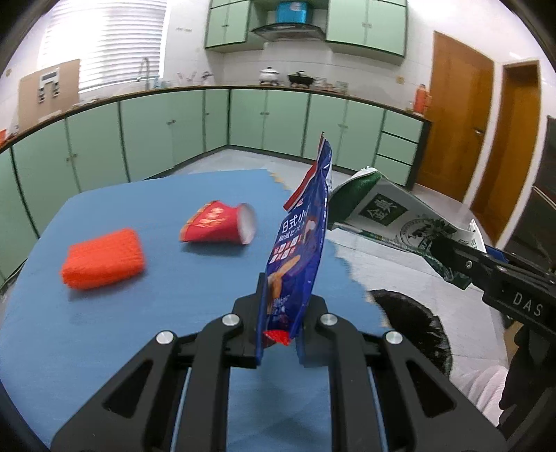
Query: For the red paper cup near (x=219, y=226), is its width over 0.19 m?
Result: nope
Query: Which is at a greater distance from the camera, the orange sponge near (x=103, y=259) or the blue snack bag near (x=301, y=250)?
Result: orange sponge
